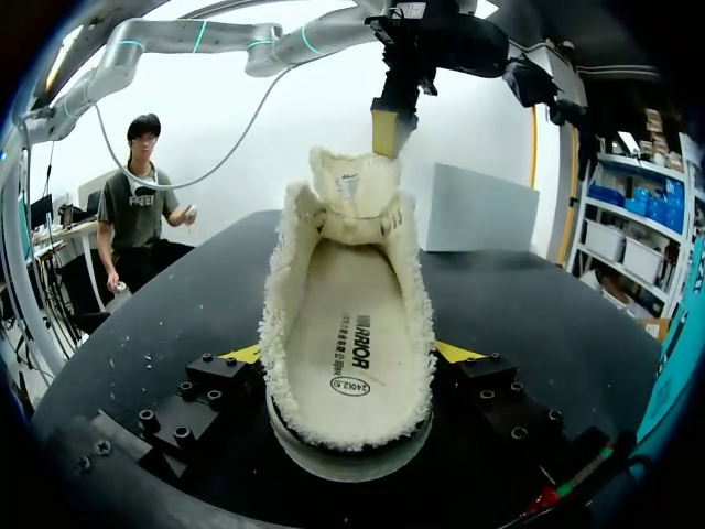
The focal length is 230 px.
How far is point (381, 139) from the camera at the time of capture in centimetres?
16.9

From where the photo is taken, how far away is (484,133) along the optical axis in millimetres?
1041

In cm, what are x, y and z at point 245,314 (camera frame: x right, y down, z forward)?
(-9.1, 4.4, 17.6)

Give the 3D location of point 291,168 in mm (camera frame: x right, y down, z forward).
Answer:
(-348, -520, 1184)

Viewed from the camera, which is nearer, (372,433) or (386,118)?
(372,433)

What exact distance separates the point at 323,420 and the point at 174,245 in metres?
1.424

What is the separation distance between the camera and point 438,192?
1.083 ft

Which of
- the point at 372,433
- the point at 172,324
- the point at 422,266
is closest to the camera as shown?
the point at 372,433

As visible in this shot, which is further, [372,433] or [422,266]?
[422,266]

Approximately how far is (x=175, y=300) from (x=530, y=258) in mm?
569

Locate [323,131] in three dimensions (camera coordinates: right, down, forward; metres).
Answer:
(-0.165, -0.696, 1.099)

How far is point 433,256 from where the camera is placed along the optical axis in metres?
0.347

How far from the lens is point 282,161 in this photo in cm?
116.6

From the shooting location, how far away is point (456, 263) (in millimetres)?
321

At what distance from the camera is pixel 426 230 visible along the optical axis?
1.172 feet

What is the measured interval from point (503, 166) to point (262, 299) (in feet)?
4.871

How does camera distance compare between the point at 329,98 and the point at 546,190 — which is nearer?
the point at 329,98

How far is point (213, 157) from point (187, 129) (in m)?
0.315

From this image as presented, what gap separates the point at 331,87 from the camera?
978 millimetres

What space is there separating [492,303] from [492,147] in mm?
1304

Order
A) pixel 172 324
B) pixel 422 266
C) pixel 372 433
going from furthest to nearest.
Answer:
pixel 422 266, pixel 172 324, pixel 372 433

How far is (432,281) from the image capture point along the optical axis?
26.0 centimetres

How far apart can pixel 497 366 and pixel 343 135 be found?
126.5 centimetres
